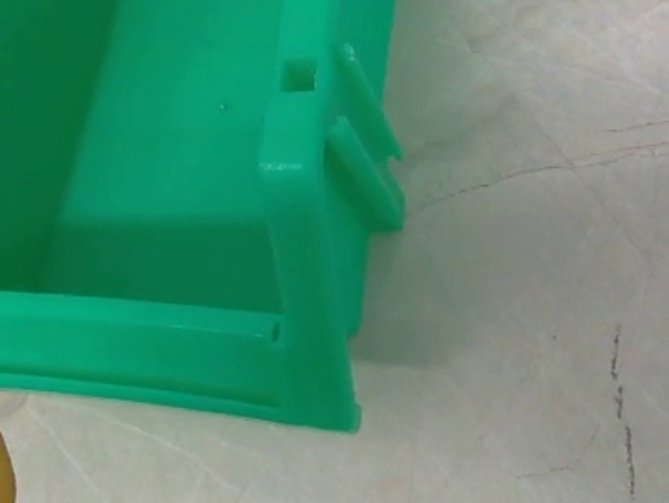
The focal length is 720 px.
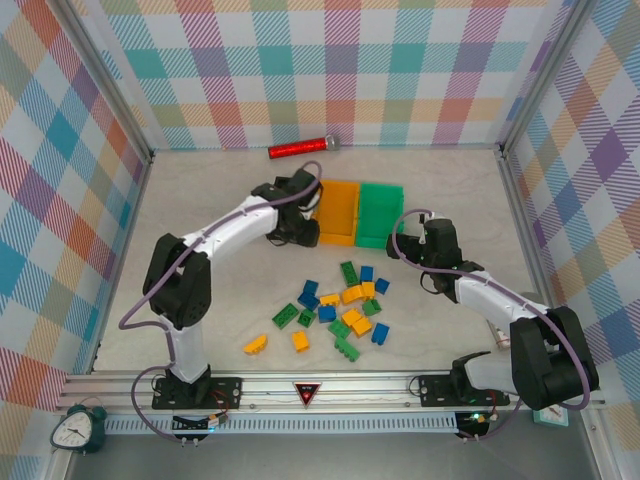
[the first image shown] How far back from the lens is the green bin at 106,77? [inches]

9.3

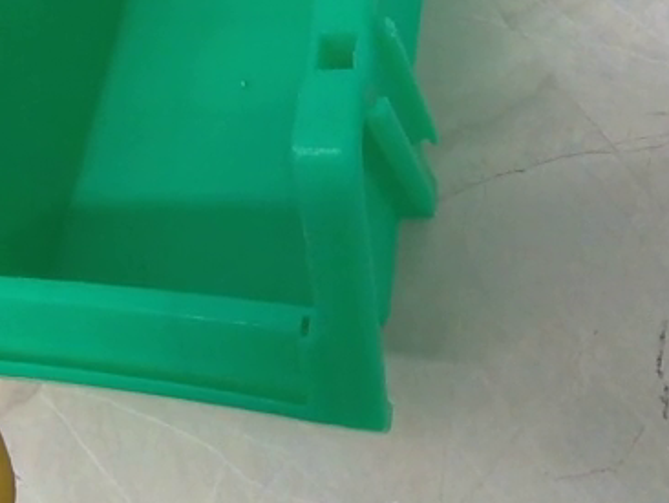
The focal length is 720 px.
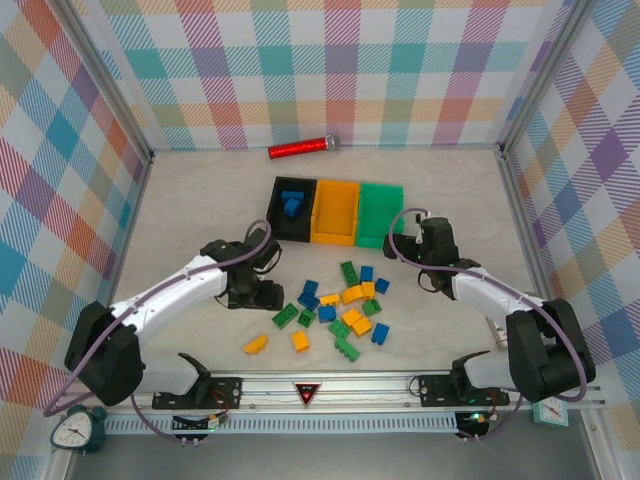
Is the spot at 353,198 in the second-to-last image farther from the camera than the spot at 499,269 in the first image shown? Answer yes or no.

No

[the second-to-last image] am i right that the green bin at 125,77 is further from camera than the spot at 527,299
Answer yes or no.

Yes

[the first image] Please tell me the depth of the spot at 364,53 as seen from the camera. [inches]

7.1

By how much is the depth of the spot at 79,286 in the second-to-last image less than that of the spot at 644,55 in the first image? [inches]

1.1

